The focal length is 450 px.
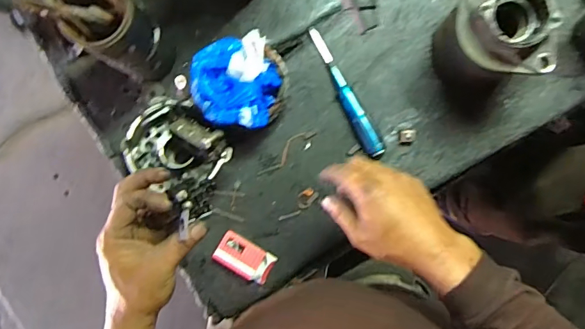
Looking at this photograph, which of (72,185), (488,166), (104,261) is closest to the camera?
(104,261)

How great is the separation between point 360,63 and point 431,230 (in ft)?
0.955

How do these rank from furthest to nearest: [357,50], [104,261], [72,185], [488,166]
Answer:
[72,185], [488,166], [357,50], [104,261]

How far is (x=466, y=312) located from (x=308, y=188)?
285mm

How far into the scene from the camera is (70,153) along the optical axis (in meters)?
1.532

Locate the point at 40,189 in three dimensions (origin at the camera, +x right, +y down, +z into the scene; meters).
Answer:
(-0.870, 0.087, 1.554)

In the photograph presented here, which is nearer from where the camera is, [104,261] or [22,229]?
[104,261]

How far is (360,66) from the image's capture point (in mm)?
641

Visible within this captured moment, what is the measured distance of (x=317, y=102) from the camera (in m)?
0.643

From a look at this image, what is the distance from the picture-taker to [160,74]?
25.21 inches

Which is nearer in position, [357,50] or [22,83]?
[357,50]

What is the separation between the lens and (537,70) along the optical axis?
1.620 ft

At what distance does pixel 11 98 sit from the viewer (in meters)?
1.569

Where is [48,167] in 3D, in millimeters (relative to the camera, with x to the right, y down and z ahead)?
(-835, 10, 1542)

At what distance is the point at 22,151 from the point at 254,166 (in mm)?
1270

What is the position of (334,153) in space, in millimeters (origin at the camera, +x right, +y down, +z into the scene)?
(61, -16, 651)

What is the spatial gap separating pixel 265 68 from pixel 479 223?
98.7 centimetres

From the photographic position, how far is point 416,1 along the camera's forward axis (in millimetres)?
628

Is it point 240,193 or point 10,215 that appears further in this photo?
point 10,215

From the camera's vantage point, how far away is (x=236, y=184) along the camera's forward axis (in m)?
0.653

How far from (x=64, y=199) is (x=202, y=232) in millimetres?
1311

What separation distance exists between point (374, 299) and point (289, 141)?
0.282 metres

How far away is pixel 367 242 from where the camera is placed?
45.8 centimetres
